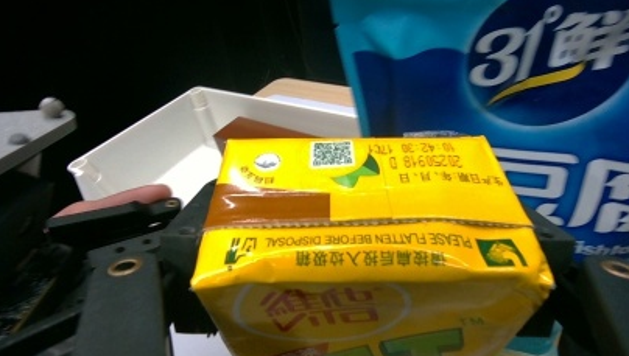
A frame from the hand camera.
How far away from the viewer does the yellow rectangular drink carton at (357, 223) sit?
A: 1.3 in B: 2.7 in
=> B
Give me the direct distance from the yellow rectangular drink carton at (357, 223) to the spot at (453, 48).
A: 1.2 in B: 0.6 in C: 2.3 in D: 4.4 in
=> D
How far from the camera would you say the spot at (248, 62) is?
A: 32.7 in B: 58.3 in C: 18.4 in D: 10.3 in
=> B
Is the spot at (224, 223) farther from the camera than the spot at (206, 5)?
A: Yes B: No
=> B
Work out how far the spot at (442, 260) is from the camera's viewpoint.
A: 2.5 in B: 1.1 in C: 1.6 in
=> A
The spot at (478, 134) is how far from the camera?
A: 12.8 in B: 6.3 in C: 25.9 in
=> B
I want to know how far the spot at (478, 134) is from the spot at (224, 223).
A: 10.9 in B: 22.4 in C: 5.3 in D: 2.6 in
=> C
